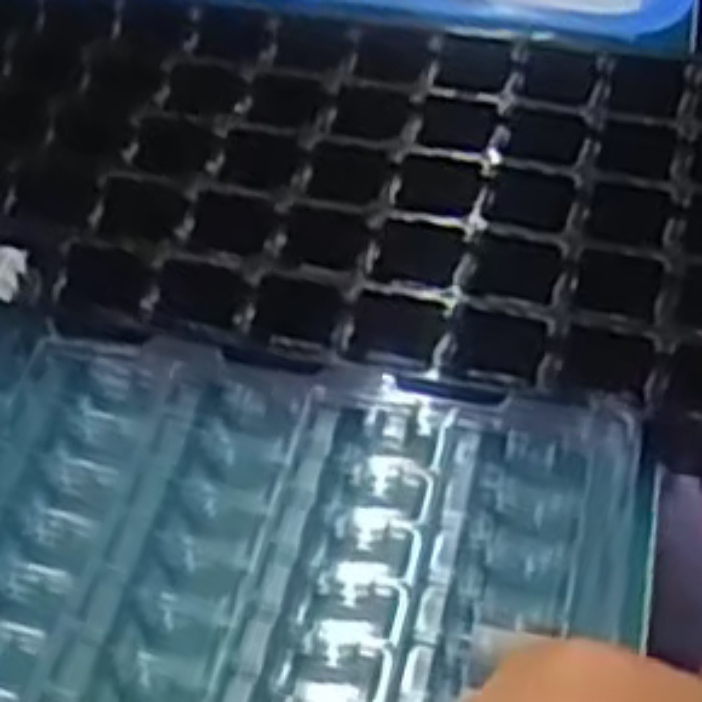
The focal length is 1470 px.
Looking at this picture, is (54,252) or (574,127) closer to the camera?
(54,252)

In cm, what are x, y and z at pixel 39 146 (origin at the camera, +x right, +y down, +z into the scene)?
(-11.1, -7.3, 52.0)

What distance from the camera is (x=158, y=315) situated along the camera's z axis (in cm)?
46.3

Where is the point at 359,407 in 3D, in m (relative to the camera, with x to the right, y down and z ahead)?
(0.002, 0.017, 0.438)

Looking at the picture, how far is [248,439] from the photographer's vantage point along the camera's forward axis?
17.05 inches

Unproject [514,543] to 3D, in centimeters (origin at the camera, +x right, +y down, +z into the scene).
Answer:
(4.6, 5.4, 41.0)

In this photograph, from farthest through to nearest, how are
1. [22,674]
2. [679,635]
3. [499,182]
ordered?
[679,635] > [499,182] > [22,674]

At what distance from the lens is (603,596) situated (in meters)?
0.437

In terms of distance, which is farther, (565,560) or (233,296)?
(233,296)

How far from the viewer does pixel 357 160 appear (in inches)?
20.69

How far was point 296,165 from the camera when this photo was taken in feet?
1.708

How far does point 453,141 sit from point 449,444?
0.143 metres

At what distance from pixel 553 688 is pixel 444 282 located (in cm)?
26.0

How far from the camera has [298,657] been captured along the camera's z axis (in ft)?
1.246

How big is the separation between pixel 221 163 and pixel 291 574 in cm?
17.9

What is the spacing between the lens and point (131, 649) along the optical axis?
0.380 meters

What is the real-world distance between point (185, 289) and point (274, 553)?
111mm

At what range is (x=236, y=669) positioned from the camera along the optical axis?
373 millimetres

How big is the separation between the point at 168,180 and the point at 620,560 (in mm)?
203

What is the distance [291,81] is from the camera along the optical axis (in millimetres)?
558

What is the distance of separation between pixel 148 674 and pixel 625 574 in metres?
0.147

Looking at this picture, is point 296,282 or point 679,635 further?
point 679,635

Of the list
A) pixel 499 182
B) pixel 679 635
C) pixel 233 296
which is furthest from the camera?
pixel 679 635
